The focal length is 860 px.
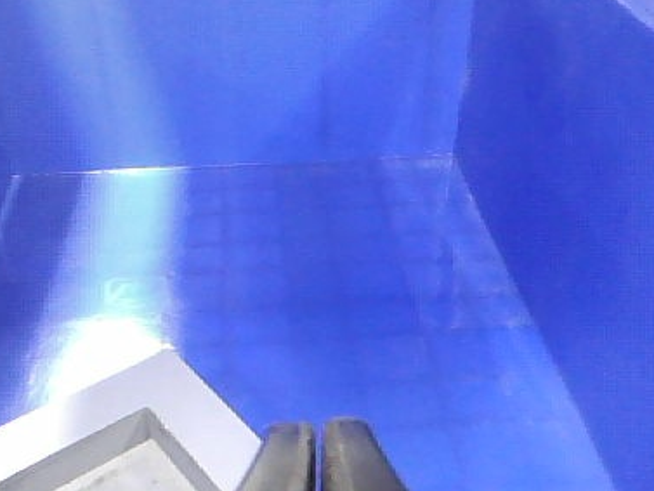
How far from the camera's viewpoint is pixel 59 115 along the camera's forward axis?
1.738ft

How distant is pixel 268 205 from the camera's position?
0.52 metres

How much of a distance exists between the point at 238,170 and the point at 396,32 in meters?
0.13

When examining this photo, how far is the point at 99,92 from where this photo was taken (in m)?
0.53

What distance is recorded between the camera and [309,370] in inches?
15.54

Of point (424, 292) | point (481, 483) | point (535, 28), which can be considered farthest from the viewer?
point (424, 292)

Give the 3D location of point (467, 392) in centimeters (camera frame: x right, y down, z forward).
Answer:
(6.3, 6.6, 38.2)

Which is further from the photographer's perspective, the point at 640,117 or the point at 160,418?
the point at 640,117

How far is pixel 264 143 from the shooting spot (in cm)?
55.1

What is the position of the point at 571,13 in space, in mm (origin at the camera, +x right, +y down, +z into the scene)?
(103, -98, 370)

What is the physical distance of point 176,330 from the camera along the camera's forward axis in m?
0.42

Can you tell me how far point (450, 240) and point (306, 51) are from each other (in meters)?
0.14

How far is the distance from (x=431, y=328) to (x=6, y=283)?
0.23 metres

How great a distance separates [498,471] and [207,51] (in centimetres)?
30.3

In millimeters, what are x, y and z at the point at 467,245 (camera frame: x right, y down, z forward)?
(78, 0, 478)

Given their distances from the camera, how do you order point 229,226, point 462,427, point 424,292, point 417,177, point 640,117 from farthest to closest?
point 417,177 > point 229,226 > point 424,292 > point 462,427 > point 640,117

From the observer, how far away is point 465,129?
53.5 centimetres

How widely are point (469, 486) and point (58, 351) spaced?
0.665ft

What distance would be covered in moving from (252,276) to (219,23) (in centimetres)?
15.6

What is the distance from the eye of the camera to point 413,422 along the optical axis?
36.7 cm

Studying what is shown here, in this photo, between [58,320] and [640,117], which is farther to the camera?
[58,320]

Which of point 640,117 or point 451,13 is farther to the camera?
point 451,13

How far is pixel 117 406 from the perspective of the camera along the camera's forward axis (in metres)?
0.27
